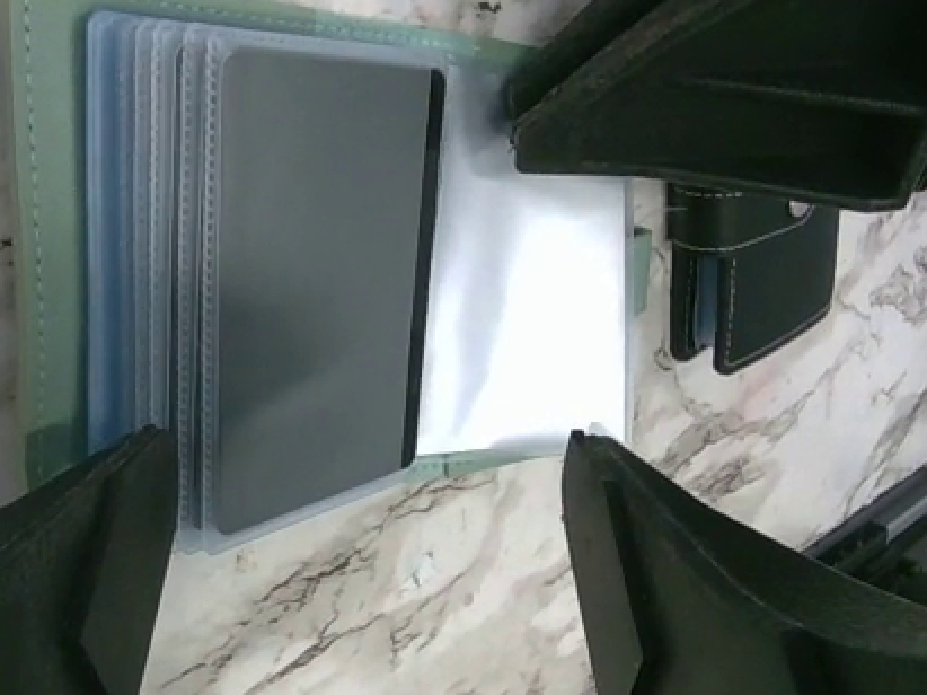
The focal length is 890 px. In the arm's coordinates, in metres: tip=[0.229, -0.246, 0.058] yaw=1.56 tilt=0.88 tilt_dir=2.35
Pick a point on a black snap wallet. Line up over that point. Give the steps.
Black snap wallet: pixel (754, 258)
Going straight down, the gripper lands at: (286, 412)
Error right in the picture ~ 0.159 m
Error up in the picture ~ 0.010 m
Picture right, in the arm's axes = (cos(yaw), sin(yaw)) = (cos(1.56), sin(1.56)) = (0.011, 1.000)
Picture up, in the arm's axes = (-sin(yaw), cos(yaw)) = (-1.000, 0.011)
Move = error right * picture right + error up * picture up = 0.159 * (0.011, 1.000) + 0.010 * (-1.000, 0.011) = (-0.008, 0.159) m
Goal = tip + move = (0.229, -0.246) + (-0.008, 0.159) = (0.221, -0.087) m
Distance to move = sqrt((-0.008)**2 + 0.159**2) = 0.159 m
Lined up before moving (within 0.02 m)? 0.159 >= 0.02, so no
